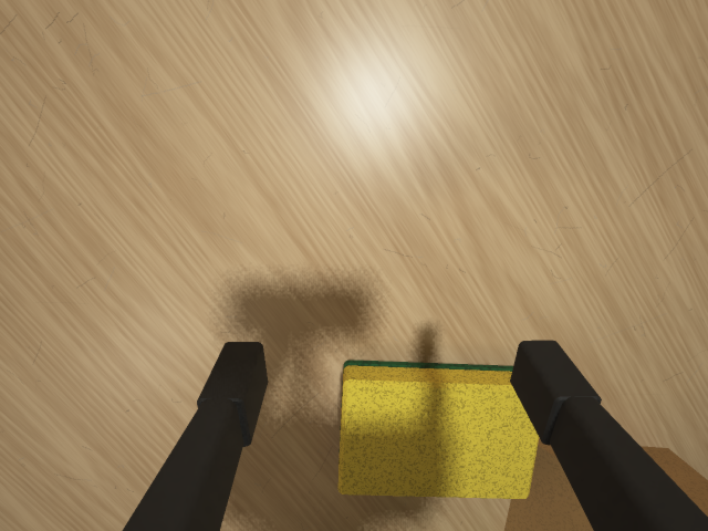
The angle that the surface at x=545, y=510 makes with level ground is 56 degrees.
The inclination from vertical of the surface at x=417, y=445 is 90 degrees.
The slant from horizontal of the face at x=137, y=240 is 0 degrees.
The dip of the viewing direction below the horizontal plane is 78 degrees.
